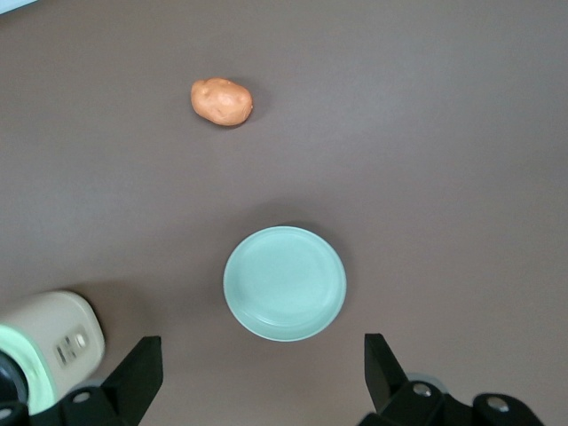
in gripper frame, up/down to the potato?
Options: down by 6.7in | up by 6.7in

up by 6.7in

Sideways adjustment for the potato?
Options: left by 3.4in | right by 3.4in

left by 3.4in

